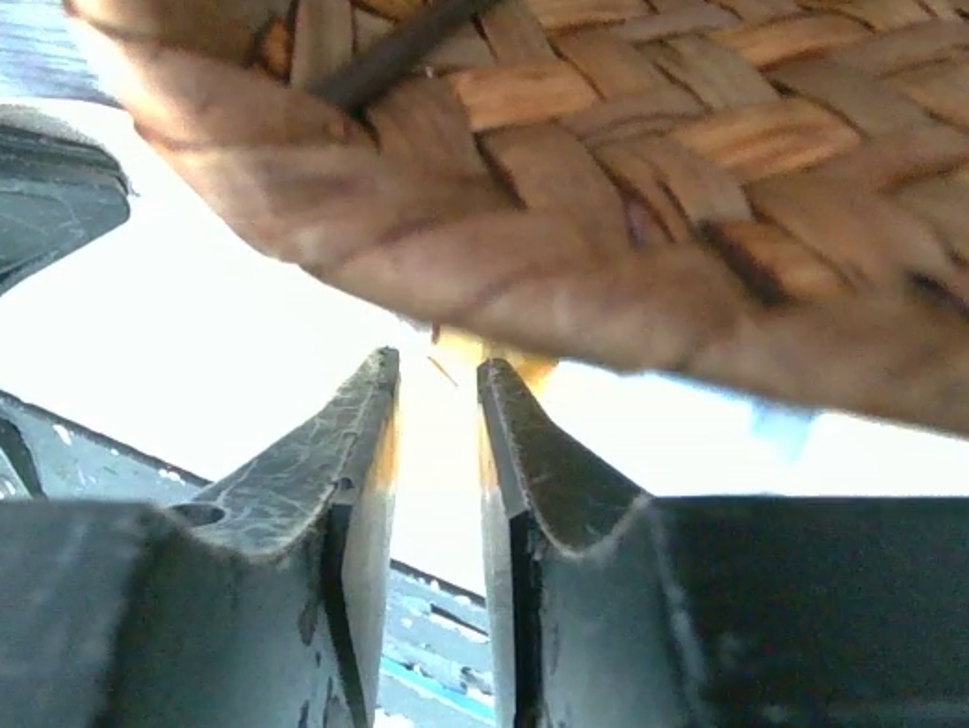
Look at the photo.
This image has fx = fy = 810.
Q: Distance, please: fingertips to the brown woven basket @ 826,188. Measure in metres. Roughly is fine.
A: I estimate 0.11 m.
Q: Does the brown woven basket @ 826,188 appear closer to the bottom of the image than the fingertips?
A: No.
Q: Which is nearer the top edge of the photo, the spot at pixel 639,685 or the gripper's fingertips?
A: The gripper's fingertips are nearer the top of the photo than the spot at pixel 639,685.
